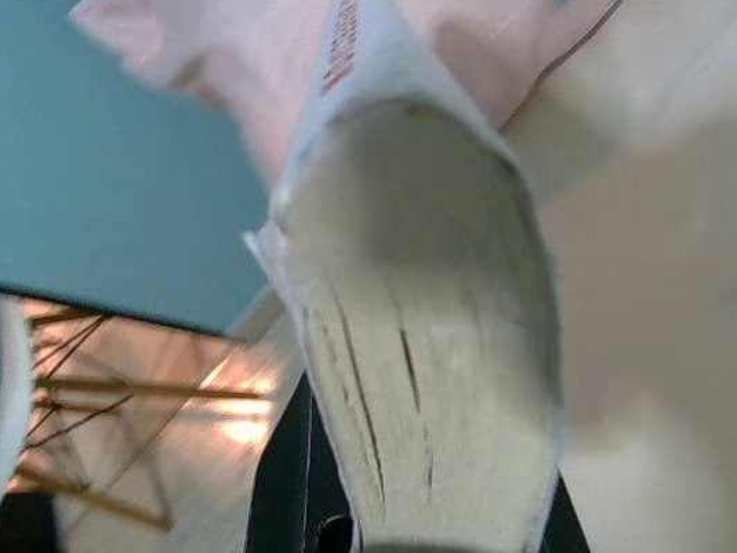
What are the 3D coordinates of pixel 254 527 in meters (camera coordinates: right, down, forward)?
(-0.014, 0.030, 0.066)

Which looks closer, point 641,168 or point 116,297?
point 641,168

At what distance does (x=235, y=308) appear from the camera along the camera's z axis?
3.264 feet

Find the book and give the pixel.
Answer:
(420, 333)

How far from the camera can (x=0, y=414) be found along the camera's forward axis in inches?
33.03

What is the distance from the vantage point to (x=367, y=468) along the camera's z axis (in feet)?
0.20

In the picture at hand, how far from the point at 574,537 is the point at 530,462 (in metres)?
0.02

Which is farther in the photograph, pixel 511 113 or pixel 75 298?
pixel 75 298

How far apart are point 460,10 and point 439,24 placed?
0.01 metres

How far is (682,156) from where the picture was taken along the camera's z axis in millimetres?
229

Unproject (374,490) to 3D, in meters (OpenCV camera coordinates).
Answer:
(0.001, 0.023, 0.061)

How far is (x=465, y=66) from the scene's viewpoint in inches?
11.17

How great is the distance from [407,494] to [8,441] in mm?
983

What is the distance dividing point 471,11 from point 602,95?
0.238 feet

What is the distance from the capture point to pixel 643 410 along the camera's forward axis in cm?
21.0

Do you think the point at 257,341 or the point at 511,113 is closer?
the point at 511,113

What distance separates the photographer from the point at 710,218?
21.5 centimetres

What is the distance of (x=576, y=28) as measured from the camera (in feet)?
0.90
